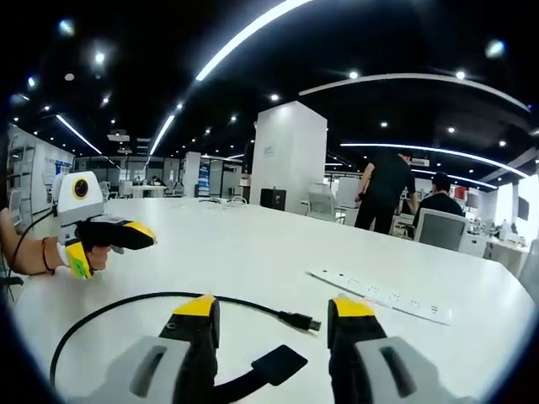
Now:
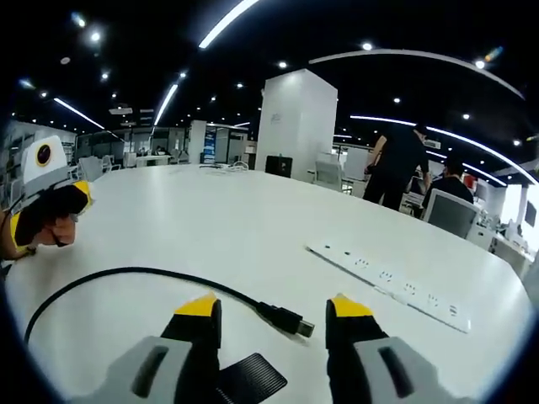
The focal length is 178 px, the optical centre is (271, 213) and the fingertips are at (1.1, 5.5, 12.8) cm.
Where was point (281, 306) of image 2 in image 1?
[295, 312]
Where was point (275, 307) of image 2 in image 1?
[291, 313]
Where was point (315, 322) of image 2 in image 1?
[321, 320]
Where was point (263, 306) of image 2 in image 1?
[281, 313]
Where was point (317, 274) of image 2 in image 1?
[317, 291]
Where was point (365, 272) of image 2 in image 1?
[356, 287]
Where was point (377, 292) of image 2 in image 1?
[367, 301]
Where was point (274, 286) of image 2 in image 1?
[279, 302]
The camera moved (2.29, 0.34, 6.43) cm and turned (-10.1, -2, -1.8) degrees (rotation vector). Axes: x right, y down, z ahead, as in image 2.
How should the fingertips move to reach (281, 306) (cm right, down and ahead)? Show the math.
Same point in image 1: (295, 312)
Lens distortion: too large to triangulate
Estimated depth ≈ 15.3 cm
Right of the camera ≈ 0.9 cm
Down from the camera ≈ 8.8 cm
Offset = (right, down, depth) - fingertips = (0.9, 8.8, 15.3) - (1.1, 5.5, 12.8) = (-0.2, 3.3, 2.5) cm
Between the fingers? no
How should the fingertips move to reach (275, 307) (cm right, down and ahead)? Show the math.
Same point in image 1: (291, 313)
Lens distortion: too large to triangulate
Estimated depth ≈ 14.1 cm
Right of the camera ≈ 0.4 cm
Down from the camera ≈ 8.3 cm
Offset = (right, down, depth) - fingertips = (0.4, 8.3, 14.1) - (1.1, 5.5, 12.8) = (-0.7, 2.8, 1.3) cm
Between the fingers? no
